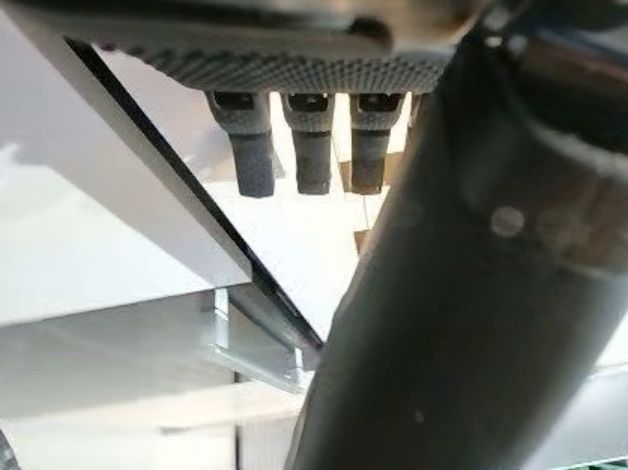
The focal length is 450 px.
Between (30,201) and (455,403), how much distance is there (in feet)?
0.813

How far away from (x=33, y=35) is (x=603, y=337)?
16.8 centimetres

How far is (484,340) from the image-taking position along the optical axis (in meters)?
0.061

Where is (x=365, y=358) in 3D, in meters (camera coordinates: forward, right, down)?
(0.069, 0.008, 0.019)

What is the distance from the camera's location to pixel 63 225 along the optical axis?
0.275 metres

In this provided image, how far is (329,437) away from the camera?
78mm

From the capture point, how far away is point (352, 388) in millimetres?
72

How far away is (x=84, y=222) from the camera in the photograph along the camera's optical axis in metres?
0.273

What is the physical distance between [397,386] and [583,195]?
37 millimetres

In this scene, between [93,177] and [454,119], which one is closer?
[454,119]

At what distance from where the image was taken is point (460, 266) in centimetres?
5.9

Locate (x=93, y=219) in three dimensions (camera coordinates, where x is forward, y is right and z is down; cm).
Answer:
(27.0, -12.4, -0.8)

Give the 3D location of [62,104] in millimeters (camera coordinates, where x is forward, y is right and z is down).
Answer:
(178, -94, -49)

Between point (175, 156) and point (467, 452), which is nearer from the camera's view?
point (467, 452)

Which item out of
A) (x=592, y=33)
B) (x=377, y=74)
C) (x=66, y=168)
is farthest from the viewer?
(x=66, y=168)

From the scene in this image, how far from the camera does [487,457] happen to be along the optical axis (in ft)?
0.226

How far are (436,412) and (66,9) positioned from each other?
7.2 cm

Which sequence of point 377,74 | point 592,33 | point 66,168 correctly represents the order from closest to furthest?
point 592,33
point 377,74
point 66,168

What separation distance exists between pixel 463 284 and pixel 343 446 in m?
0.036

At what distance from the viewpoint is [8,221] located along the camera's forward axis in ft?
0.864

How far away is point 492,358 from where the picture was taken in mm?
62

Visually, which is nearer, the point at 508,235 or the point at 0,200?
the point at 508,235

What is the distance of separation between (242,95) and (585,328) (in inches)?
3.53
